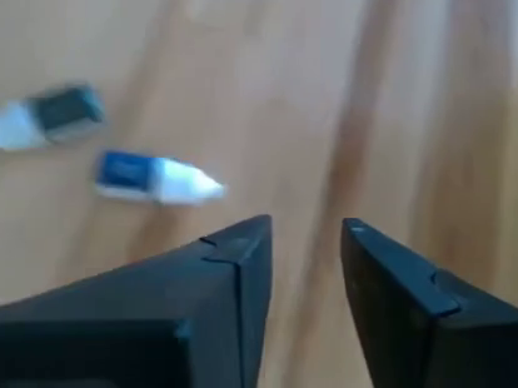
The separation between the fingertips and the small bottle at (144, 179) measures 7.7 centimetres.
